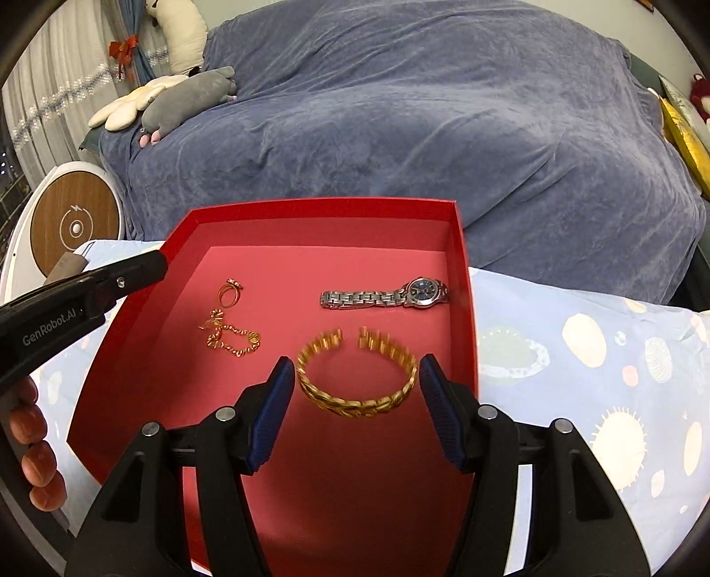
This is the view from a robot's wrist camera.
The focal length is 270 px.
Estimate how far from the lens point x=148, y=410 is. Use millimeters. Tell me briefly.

Point x=148, y=410 sits 149mm from the camera.

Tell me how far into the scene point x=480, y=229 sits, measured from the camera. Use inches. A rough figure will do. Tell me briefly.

From the viewpoint of this photo, point x=480, y=229 is 22in away.

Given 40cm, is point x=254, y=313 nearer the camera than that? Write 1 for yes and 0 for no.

1

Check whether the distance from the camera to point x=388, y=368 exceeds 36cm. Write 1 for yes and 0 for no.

0

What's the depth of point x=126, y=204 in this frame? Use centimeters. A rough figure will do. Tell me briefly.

Point x=126, y=204 has a depth from the camera of 80cm.

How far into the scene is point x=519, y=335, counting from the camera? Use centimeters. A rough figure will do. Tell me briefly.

Point x=519, y=335 appears at a camera distance of 16cm.

